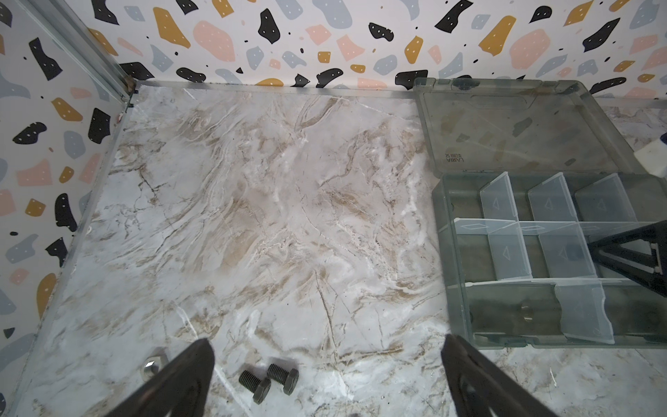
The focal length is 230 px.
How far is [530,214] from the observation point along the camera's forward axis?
34.4cm

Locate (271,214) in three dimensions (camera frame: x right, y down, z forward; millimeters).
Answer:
(-84, -6, 339)

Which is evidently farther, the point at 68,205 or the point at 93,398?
the point at 68,205

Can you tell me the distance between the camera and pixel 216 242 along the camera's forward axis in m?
0.326

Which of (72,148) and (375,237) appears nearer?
(375,237)

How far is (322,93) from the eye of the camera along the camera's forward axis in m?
0.417

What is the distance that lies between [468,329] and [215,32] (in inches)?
19.99

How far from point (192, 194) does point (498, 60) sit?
0.531m

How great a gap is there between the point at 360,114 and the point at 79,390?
508 mm

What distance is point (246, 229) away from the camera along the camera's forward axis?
1.088ft

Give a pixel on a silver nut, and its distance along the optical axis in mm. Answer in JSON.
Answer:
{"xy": [153, 364], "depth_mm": 275}

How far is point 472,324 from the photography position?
293 millimetres

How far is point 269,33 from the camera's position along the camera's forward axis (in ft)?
1.174

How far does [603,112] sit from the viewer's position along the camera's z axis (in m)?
0.396

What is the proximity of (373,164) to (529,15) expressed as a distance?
0.286 meters

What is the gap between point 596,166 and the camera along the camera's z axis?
37.0 centimetres

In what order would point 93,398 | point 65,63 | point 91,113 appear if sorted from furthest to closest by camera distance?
point 91,113 > point 65,63 > point 93,398

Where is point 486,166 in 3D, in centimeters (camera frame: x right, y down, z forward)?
(24.9, -7.8, 36.9)
